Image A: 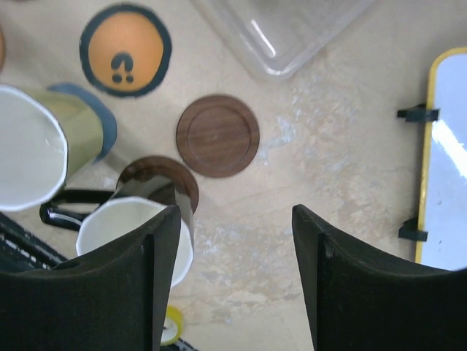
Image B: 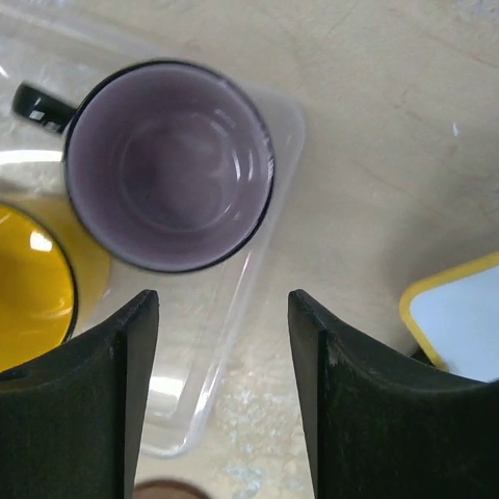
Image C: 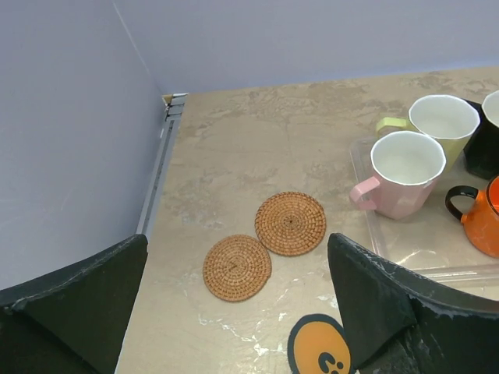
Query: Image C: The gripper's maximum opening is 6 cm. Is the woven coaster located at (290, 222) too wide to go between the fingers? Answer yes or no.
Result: yes
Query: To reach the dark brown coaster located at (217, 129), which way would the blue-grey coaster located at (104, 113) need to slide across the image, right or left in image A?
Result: right
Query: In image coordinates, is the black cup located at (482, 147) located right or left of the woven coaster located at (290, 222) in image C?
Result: right
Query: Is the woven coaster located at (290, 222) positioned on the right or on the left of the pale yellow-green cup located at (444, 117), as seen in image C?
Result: left
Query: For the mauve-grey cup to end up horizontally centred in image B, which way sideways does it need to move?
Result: right
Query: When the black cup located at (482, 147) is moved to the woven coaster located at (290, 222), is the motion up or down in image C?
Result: down
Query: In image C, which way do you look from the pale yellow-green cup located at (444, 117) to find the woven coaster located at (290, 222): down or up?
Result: down
